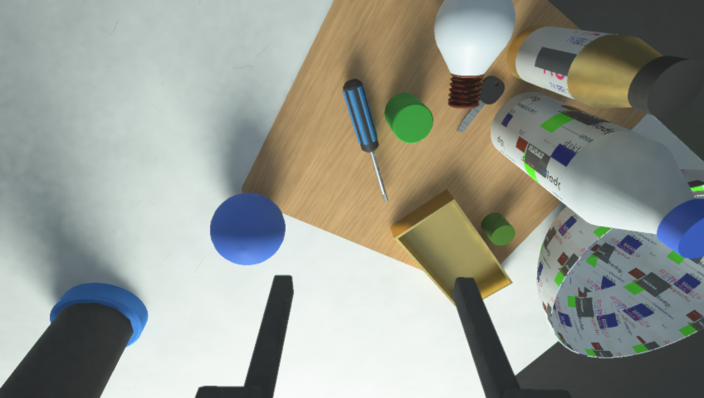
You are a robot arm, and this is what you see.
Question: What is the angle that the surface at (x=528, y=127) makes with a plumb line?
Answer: ~0°

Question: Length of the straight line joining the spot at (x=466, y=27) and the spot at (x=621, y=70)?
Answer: ~9.5 centimeters

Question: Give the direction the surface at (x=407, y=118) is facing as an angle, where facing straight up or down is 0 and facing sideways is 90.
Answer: ~0°

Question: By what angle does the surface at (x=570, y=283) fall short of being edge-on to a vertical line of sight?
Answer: ~43°

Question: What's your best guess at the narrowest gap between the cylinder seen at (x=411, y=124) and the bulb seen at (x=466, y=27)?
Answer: ~1.6 centimeters

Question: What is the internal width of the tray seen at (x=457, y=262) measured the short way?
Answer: ~6.7 centimeters

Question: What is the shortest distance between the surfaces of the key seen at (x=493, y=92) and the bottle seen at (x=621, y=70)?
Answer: ~1.0 centimeters

